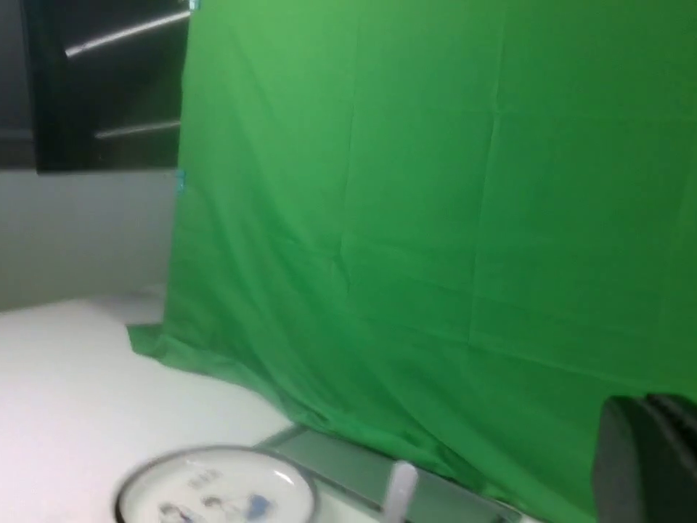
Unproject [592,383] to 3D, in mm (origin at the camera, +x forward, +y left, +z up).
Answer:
(643, -244, -123)

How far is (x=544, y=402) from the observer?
674mm

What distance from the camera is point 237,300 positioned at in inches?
36.65

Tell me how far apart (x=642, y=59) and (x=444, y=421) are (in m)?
0.43

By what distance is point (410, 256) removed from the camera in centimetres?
75.8

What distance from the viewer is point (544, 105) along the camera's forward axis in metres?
0.65

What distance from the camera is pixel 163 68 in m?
1.11

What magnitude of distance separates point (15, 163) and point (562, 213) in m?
1.30

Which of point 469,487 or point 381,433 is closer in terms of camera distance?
point 469,487

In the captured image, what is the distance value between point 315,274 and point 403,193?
16.5 centimetres

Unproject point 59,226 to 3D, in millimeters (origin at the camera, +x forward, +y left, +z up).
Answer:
(1658, 691, 84)

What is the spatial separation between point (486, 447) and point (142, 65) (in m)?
0.83

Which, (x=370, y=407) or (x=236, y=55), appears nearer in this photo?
(x=370, y=407)

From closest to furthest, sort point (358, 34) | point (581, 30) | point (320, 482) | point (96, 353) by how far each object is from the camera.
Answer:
1. point (581, 30)
2. point (320, 482)
3. point (358, 34)
4. point (96, 353)

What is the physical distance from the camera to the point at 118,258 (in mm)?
1775

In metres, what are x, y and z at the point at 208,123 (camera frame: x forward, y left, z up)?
(0.947, 0.195, 0.192)

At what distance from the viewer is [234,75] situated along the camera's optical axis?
2.960 ft

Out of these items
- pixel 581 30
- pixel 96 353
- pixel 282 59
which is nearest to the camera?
pixel 581 30

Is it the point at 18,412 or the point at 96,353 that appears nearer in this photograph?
the point at 18,412

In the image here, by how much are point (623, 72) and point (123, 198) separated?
1.40 meters

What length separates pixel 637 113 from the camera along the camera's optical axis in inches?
23.67

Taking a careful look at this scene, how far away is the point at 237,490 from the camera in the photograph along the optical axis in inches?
26.45

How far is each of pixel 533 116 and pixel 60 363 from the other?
69.9 centimetres
